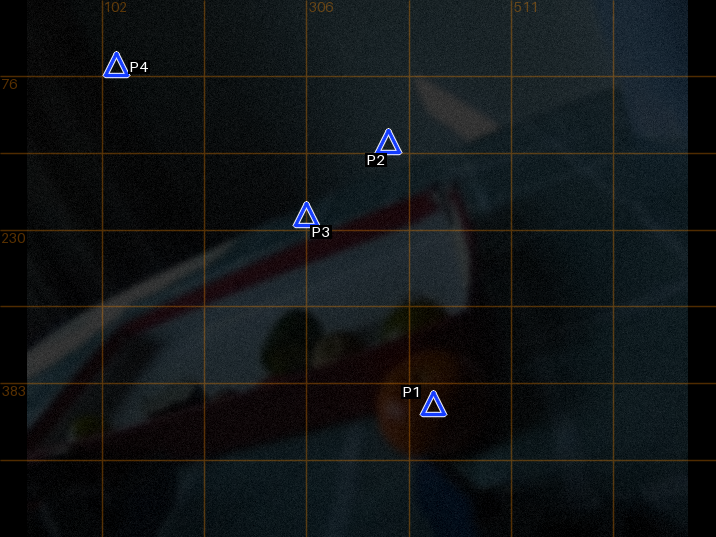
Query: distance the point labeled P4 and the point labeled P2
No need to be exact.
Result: 784 mm
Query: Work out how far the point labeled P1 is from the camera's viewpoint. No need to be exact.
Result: 177 mm
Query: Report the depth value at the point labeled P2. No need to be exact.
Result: 1156 mm
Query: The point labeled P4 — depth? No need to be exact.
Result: 1280 mm
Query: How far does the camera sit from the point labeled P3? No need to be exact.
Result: 655 mm
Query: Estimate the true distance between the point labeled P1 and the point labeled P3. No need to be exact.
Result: 500 mm
